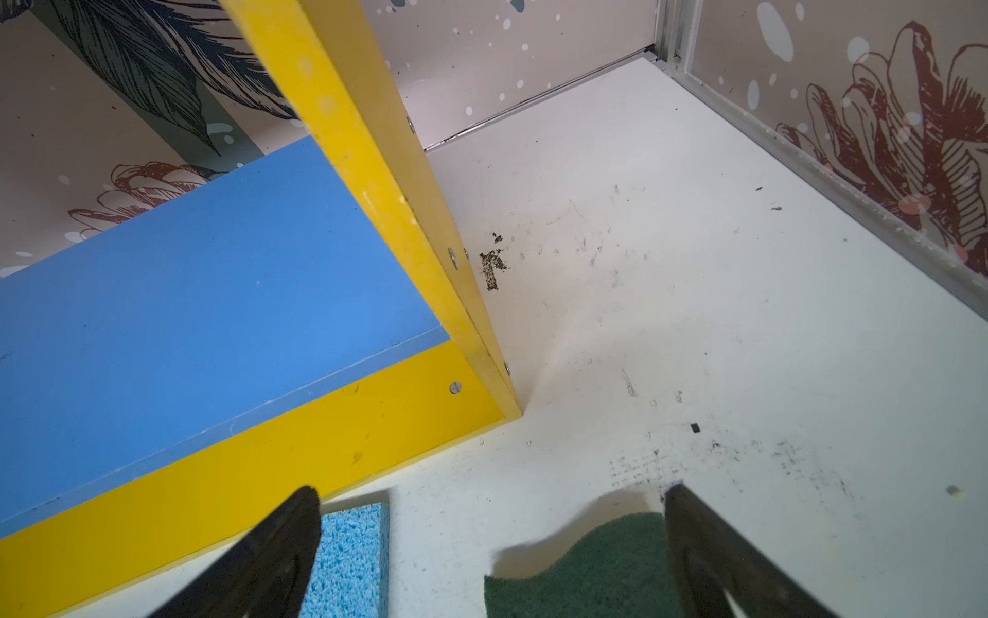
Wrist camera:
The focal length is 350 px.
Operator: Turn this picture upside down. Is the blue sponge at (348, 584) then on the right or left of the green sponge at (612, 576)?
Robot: right
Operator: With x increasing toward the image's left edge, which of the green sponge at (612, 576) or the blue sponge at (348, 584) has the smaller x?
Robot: the green sponge
